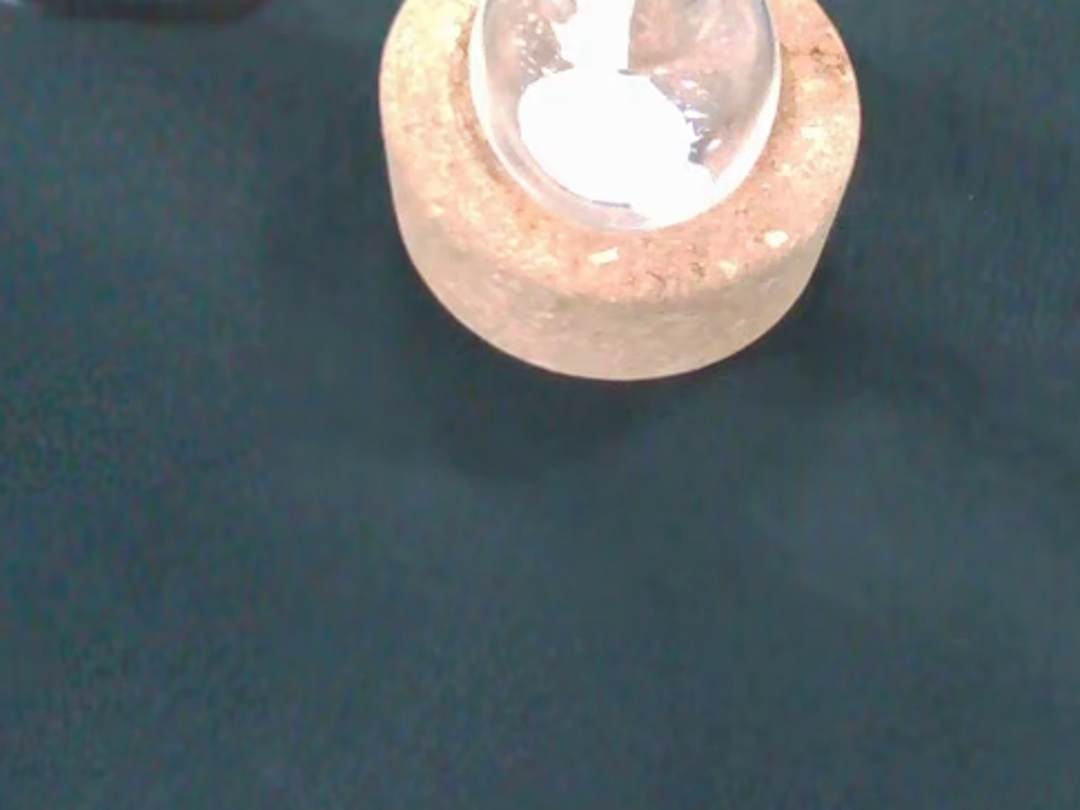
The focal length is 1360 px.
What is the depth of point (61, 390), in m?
0.221
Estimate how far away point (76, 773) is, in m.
0.198
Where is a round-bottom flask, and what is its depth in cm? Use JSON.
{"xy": [622, 38], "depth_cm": 19.9}
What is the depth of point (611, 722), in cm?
21.2
